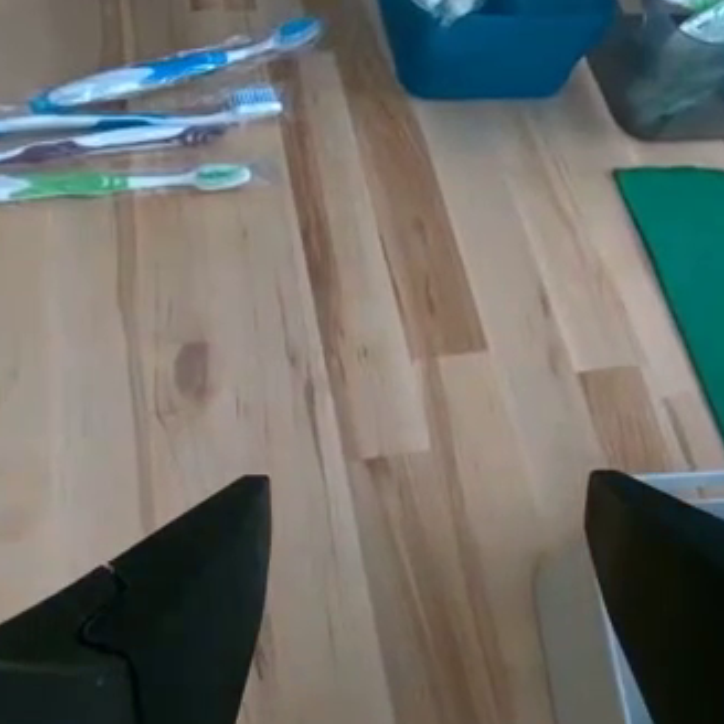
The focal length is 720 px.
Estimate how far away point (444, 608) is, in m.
0.318
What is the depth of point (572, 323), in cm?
39.7
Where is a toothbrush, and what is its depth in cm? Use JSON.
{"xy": [151, 76], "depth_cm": 42.0}
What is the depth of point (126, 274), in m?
0.371
